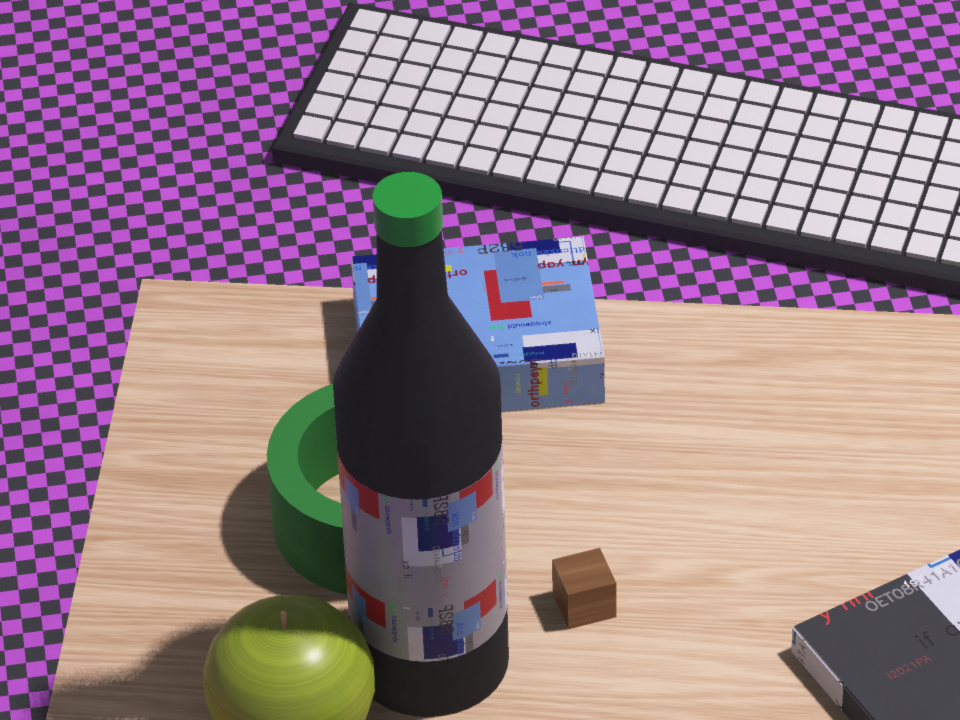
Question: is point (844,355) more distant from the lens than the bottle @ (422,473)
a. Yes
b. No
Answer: a

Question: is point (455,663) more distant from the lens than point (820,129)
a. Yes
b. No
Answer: b

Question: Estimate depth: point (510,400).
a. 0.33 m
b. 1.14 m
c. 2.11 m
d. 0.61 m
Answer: c

